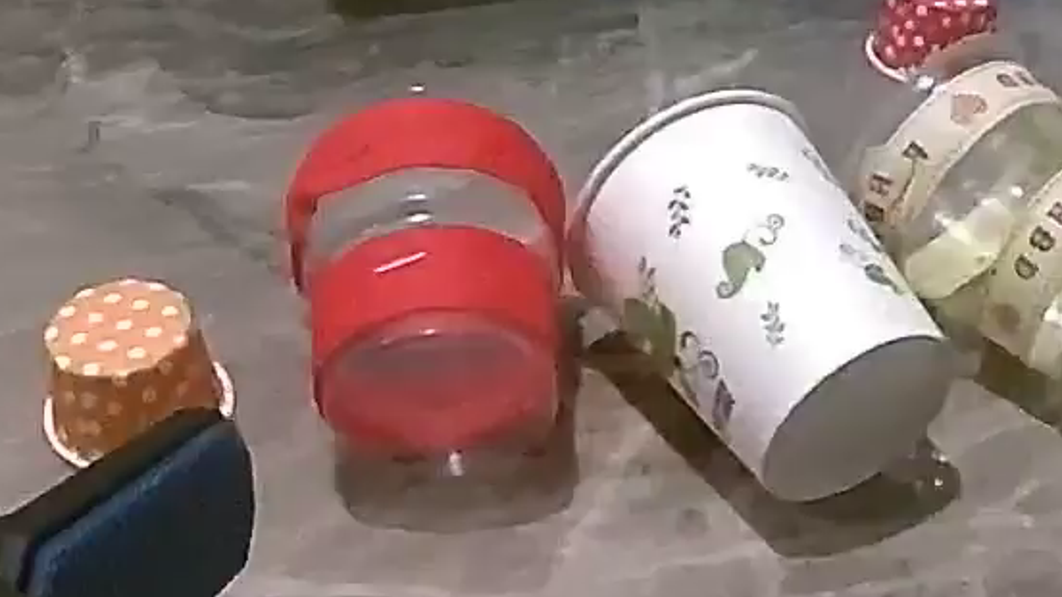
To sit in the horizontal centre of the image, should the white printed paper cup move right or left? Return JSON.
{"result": "left"}

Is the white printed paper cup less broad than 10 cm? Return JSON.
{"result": true}

